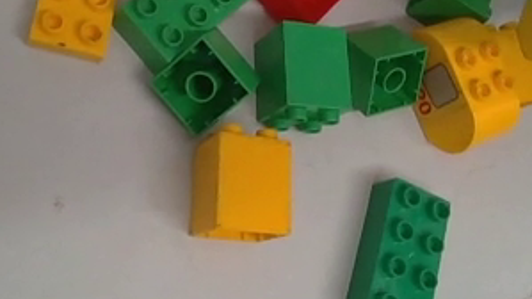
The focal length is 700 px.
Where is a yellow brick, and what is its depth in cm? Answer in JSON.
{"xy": [479, 82], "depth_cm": 32.3}
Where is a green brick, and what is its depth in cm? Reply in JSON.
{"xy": [392, 290], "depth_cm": 29.9}
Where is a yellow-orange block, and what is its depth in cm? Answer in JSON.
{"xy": [75, 8], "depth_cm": 29.4}
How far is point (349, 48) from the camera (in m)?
0.330
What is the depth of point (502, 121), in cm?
33.0
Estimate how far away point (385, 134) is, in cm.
34.5
